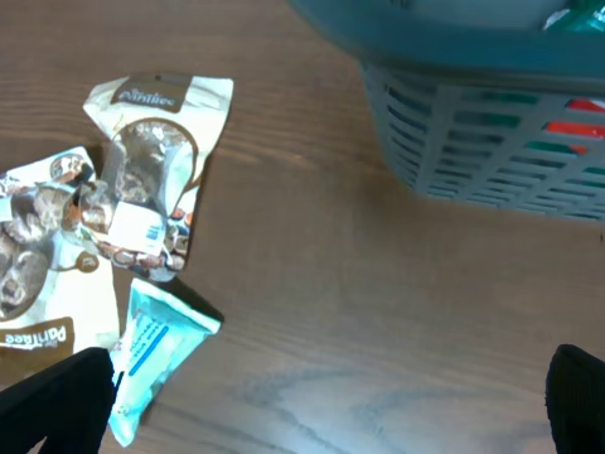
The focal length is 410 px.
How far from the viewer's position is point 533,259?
0.35m

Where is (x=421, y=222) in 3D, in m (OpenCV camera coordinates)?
(0.110, -0.004, 0.376)

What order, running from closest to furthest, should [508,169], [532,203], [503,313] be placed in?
[508,169], [532,203], [503,313]

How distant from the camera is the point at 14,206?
40.3 centimetres

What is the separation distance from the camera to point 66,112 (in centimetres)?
46.8

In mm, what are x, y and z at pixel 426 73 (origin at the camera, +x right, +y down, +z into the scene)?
(35, -43, 114)

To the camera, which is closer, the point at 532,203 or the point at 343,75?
the point at 532,203

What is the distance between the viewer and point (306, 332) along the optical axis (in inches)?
14.67

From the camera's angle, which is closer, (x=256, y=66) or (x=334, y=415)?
(x=334, y=415)

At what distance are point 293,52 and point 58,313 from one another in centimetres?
35.8

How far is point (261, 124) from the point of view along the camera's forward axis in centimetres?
42.5

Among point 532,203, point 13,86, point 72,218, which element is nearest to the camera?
point 532,203

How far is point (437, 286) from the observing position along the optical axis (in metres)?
0.36

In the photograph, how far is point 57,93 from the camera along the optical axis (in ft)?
1.56

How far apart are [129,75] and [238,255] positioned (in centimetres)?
25.0

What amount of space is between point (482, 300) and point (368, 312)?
99mm

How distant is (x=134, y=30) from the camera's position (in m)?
0.48

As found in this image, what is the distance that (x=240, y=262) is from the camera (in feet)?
1.30

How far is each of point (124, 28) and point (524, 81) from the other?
1.633ft

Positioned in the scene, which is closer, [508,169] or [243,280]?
[508,169]

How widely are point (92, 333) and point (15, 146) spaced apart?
24.1 centimetres

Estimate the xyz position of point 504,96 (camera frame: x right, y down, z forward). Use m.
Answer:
(0.076, -0.049, 0.152)

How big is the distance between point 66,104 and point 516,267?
506mm
